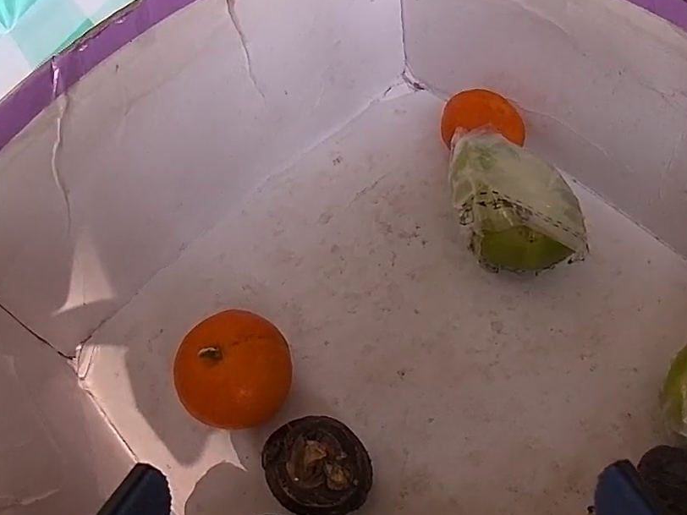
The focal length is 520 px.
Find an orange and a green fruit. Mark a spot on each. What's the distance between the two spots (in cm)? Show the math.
Orange: at (233, 364), depth ≈ 17.2 cm
Green fruit: at (515, 246), depth ≈ 19.0 cm
Gap across the image ≈ 10.9 cm
Depth gap = 19.0 − 17.2 = 1.8 cm
Straight-line distance = √(gap across the image² + depth gap²) = √(10.9² + 1.8²) = 11.0 cm
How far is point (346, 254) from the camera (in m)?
0.23
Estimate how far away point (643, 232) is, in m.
0.23
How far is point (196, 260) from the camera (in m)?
0.23
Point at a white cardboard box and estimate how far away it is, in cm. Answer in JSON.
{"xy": [233, 143], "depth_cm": 22.6}
